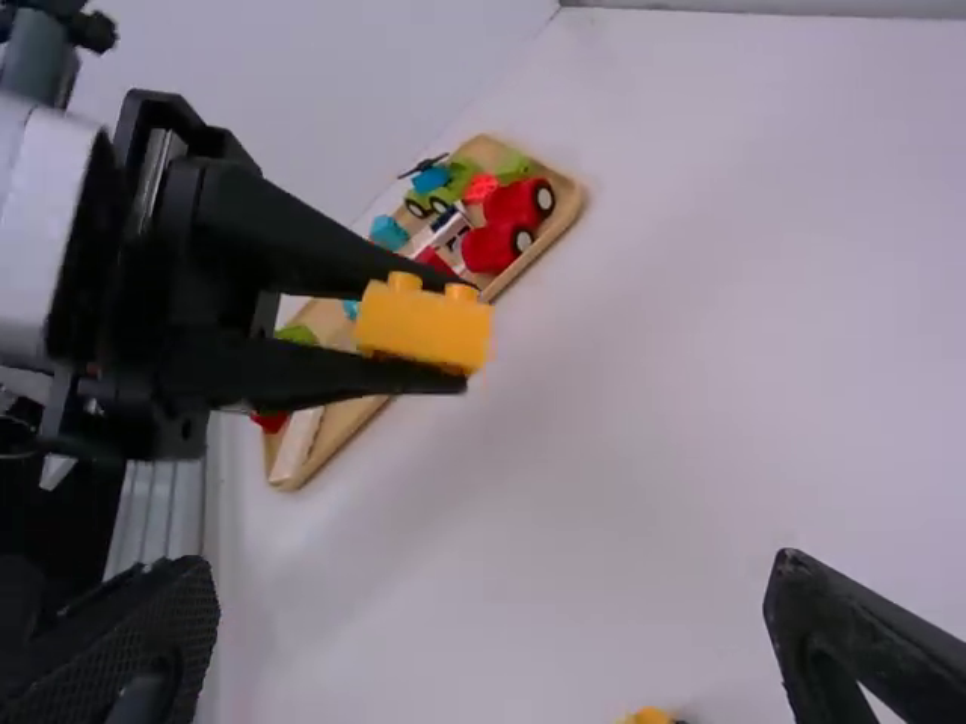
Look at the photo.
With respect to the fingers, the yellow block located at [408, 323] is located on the left.
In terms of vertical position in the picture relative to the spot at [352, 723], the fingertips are further up.
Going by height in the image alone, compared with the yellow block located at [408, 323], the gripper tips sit lower.
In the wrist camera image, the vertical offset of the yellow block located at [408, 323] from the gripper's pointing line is 0.018 m up.
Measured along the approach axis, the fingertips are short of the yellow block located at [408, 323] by 0.068 m.
